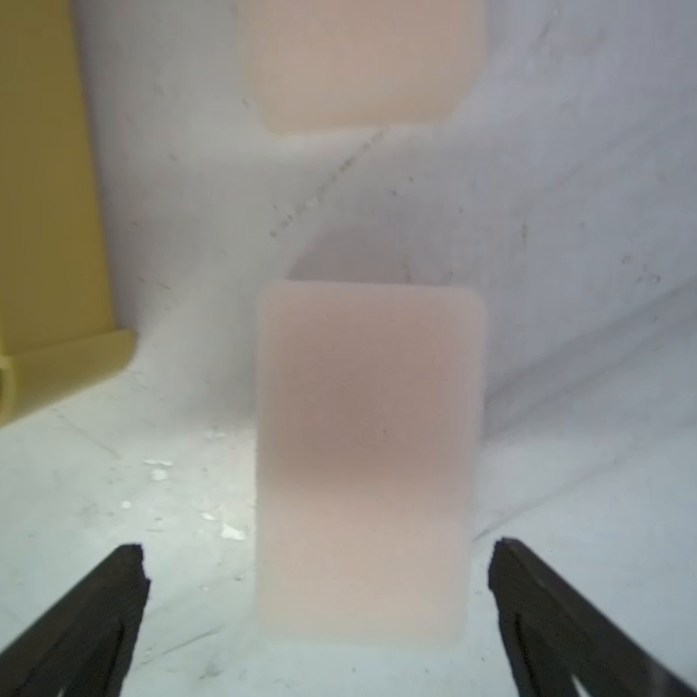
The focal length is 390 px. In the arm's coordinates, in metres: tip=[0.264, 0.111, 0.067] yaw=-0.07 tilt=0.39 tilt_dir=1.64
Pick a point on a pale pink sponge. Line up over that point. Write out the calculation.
Pale pink sponge: at (347, 61)
Where the gripper would land: (326, 467)
Gap right in the picture ≈ 0.006 m
Gap up in the picture ≈ 0.138 m
Picture right, in the arm's axes = (cos(yaw), sin(yaw)) = (cos(-0.07), sin(-0.07)) = (0.998, -0.070)
Picture up, in the arm's axes = (-sin(yaw), cos(yaw)) = (0.070, 0.998)
Move = gap right × picture right + gap up × picture up = 0.006 × (0.998, -0.070) + 0.138 × (0.070, 0.998) = (0.016, 0.137) m
Target = tip + move = (0.264, 0.111) + (0.016, 0.137) = (0.280, 0.248) m
Distance to move = √(0.016² + 0.137²) = 0.138 m
Already lined up (within 0.02 m)? 0.138 ≥ 0.02, so no
